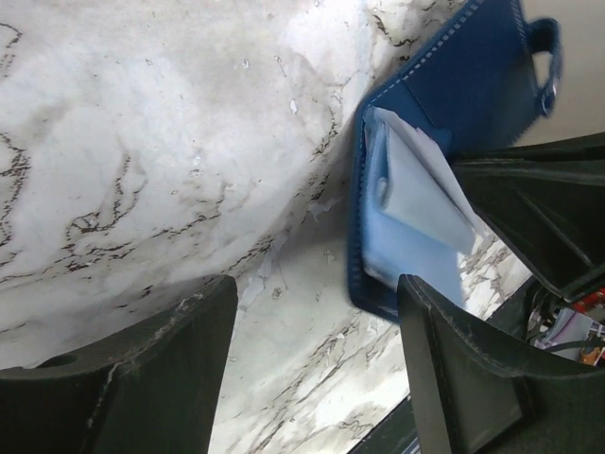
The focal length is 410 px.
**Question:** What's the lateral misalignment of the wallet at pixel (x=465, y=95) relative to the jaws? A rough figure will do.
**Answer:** right: 3 inches

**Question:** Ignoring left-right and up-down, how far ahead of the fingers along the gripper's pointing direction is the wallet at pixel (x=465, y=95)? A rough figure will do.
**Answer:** 4 inches

